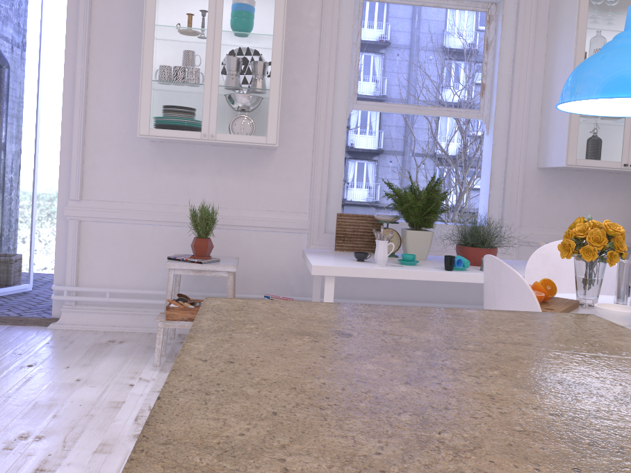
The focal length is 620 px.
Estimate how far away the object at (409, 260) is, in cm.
337.8
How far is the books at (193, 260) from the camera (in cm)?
360.4
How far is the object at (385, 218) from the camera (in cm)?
375.8
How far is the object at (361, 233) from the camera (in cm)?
384.3
